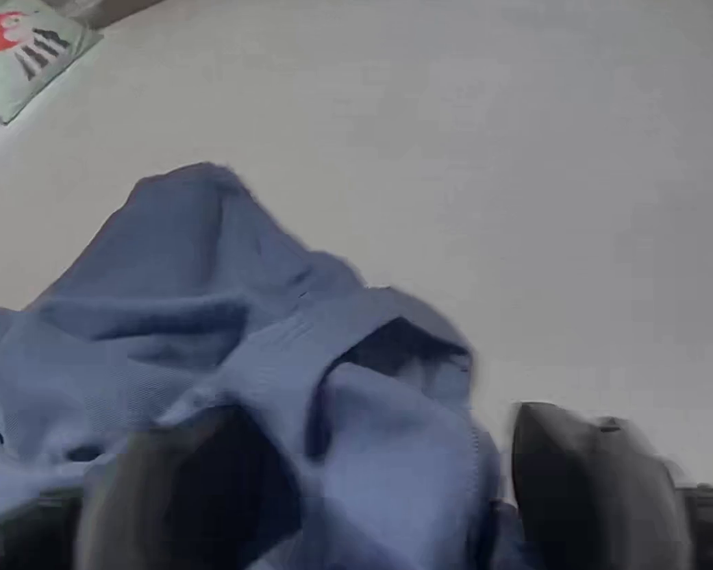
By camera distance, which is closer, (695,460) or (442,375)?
(695,460)

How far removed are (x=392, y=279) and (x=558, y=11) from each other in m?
0.34

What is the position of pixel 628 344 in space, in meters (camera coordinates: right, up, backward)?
(0.099, -0.025, -0.120)

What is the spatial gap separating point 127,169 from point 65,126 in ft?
0.95

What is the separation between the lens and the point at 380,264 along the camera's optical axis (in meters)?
0.17

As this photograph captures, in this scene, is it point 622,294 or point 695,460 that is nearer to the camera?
point 695,460

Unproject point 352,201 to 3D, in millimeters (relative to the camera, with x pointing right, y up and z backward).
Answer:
(-2, 42, -194)

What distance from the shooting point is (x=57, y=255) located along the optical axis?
24.1cm

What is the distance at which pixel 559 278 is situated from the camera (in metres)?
0.14

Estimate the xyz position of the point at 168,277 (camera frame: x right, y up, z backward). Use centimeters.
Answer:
(-11.4, 0.2, -22.0)

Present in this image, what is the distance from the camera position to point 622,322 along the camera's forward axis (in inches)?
4.91

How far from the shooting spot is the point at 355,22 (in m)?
0.35

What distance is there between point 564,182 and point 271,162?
0.17m

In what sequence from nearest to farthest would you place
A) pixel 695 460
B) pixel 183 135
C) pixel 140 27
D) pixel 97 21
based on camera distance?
pixel 695 460, pixel 183 135, pixel 140 27, pixel 97 21

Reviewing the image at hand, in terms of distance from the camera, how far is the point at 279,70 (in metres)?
0.31

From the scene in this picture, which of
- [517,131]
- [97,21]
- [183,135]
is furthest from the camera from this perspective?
[97,21]

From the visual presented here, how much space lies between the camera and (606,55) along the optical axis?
22.3 cm

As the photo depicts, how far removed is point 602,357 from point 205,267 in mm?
208

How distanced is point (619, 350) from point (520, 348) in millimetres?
38

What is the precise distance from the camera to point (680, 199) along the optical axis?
0.14 meters

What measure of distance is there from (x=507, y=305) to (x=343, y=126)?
0.16m

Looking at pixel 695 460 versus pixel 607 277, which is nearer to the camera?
pixel 695 460

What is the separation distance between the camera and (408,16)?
0.33 meters
